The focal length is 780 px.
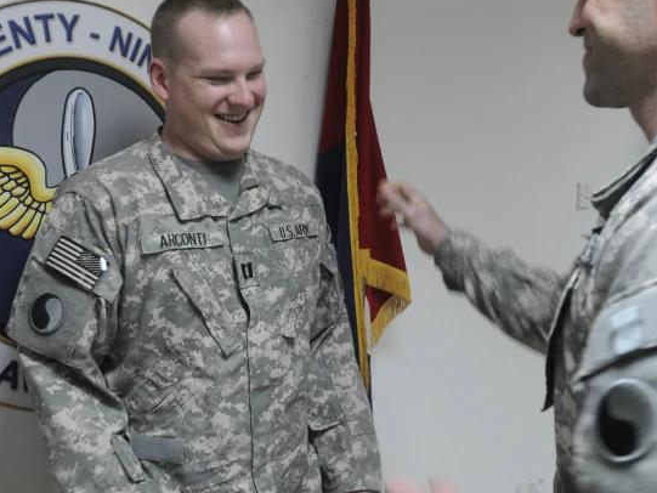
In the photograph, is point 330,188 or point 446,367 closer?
point 330,188

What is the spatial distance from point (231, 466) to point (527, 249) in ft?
4.96

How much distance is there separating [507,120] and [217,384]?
146 centimetres

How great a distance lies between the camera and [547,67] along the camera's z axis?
2.54m

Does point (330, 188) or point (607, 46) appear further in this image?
point (330, 188)

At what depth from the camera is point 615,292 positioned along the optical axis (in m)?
0.79

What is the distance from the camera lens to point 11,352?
1573mm

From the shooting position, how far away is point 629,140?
285 cm

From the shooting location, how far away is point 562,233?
2.70 m

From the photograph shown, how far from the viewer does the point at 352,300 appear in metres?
2.03

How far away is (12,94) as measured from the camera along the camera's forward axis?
154 cm

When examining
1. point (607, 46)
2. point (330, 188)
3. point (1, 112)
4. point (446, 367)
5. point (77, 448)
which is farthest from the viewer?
point (446, 367)

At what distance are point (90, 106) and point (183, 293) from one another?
52cm

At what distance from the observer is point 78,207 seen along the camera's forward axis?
1352 millimetres

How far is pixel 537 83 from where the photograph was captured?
253 cm

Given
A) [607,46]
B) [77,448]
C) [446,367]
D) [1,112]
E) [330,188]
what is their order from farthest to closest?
[446,367], [330,188], [1,112], [77,448], [607,46]

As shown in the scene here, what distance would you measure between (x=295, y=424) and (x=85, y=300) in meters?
0.49

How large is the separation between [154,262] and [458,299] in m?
1.30

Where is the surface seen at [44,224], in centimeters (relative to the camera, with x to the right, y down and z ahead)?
(-50, -4, 136)

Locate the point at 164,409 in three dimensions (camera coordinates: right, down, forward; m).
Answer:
(-0.29, 0.29, 1.39)

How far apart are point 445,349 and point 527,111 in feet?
2.63

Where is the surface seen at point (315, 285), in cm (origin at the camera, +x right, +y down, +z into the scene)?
(-3, 8, 160)

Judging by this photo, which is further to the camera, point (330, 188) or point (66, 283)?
point (330, 188)
